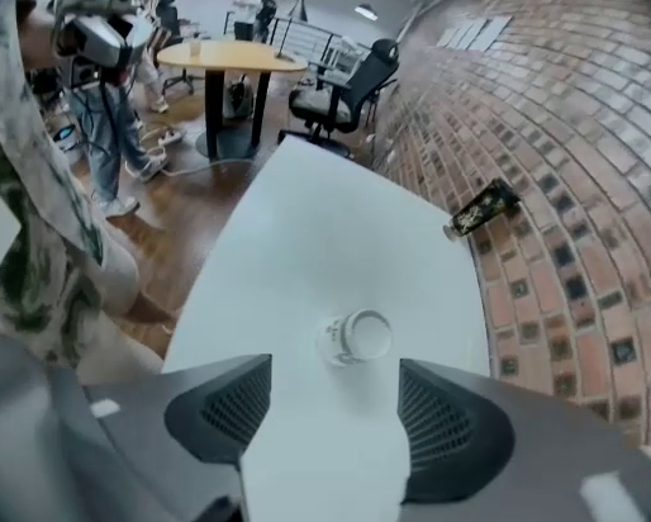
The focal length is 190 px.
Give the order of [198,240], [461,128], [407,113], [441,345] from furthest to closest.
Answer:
[407,113] → [198,240] → [461,128] → [441,345]

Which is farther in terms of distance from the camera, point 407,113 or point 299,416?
point 407,113

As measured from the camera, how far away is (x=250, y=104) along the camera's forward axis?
1.546 m

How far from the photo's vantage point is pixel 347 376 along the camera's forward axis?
0.247 m

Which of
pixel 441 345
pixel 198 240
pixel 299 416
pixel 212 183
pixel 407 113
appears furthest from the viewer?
pixel 407 113

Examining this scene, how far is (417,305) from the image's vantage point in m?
0.342

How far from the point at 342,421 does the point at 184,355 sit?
8.80 inches

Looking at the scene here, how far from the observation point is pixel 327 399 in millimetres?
224

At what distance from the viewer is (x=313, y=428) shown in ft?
0.659

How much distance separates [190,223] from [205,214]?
10.9 centimetres

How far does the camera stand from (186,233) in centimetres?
100.3

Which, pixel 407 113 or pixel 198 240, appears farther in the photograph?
pixel 407 113

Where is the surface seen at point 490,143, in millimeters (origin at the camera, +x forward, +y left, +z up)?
(485, -585, 428)

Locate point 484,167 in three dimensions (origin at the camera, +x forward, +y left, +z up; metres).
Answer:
(0.506, -0.548, 0.330)

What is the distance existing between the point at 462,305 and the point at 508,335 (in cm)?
13.4

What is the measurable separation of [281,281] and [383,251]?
0.685ft

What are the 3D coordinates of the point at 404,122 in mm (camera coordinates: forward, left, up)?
(1342, -654, 1184)

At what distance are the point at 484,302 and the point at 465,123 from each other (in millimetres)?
799

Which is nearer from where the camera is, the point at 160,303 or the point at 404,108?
the point at 160,303

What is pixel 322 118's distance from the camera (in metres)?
1.227

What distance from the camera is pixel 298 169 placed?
15.73 inches

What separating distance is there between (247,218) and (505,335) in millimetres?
601

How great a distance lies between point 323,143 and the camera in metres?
1.514
